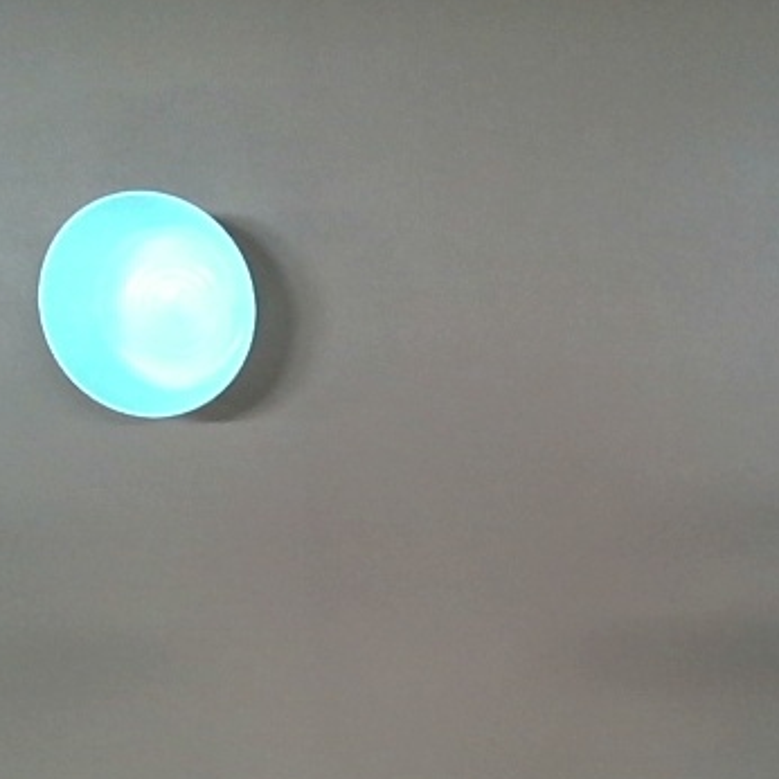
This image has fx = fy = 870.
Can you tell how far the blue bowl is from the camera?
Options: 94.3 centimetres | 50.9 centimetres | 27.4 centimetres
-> 50.9 centimetres
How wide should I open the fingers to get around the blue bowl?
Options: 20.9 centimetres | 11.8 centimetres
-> 11.8 centimetres
